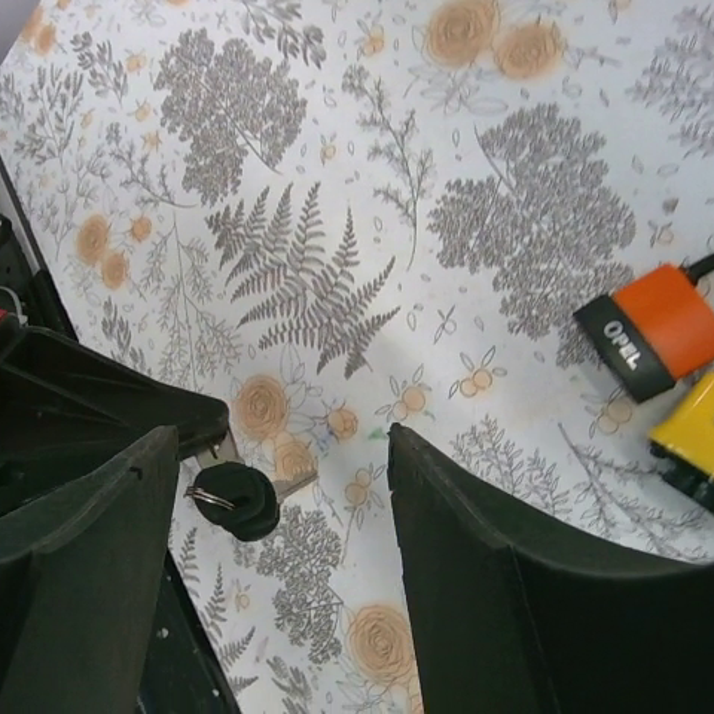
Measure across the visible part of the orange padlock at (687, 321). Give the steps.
Physical size ≈ 4.2 cm
Opposite edges: (660, 266), (709, 363)
Apparent size = √((709 - 660)² + (363 - 266)²) = 109 px
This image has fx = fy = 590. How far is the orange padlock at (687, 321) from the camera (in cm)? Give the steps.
Depth = focal length × physical size / apparent size = 590 × 4.2 / 109 = 22.7 cm
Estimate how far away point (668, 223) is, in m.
0.248
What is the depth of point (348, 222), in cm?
33.6
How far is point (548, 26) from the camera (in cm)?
28.4
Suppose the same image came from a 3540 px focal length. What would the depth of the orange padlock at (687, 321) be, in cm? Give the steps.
Depth = focal length × physical size / apparent size = 3540 × 4.2 / 109 = 136.4 cm
